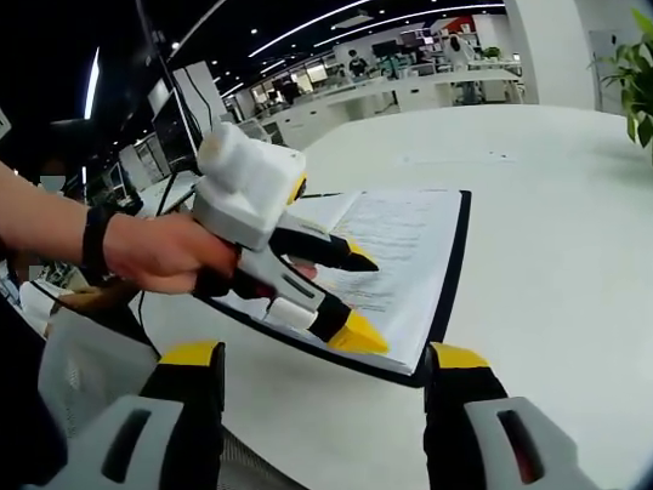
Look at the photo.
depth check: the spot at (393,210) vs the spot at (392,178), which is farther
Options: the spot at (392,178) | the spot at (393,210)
the spot at (392,178)
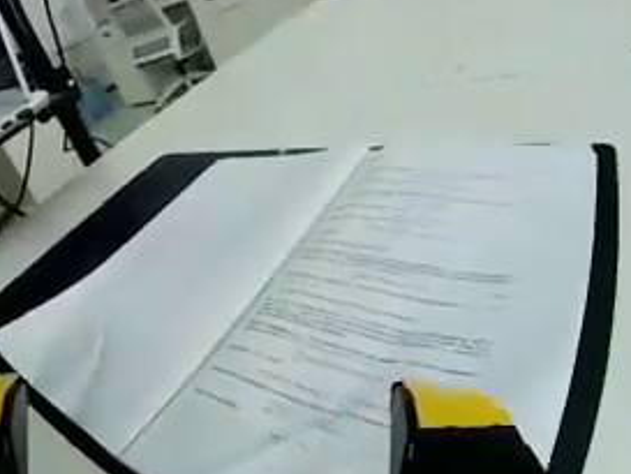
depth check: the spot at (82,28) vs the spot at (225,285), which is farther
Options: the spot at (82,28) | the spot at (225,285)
the spot at (82,28)
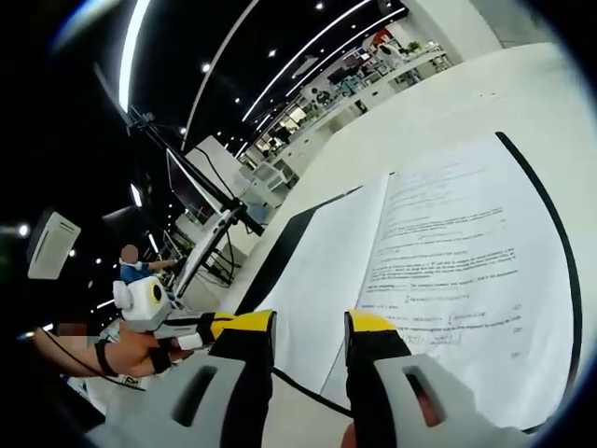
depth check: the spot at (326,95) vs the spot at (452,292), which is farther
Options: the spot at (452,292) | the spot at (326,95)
the spot at (326,95)
